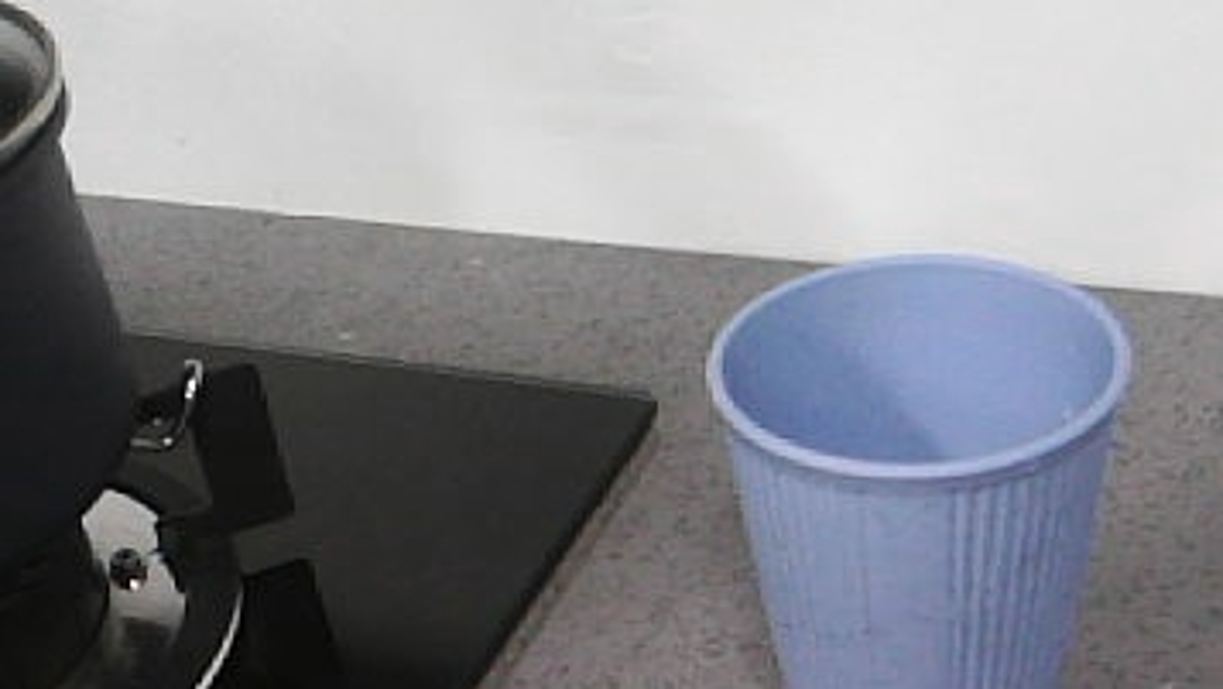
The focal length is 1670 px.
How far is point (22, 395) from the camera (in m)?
0.358
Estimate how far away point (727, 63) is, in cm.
57.1
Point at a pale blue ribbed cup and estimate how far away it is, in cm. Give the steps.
Pixel: (916, 406)
Edge pixels: (743, 499), (1084, 572)
Apparent span = sqrt((1084 - 743)^2 + (572 - 499)^2) = 349 px
True span: about 7.1 cm
Depth = focal length * true span / apparent span = 1670 * 7.1 / 349 = 34.0 cm
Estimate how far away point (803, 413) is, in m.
0.367
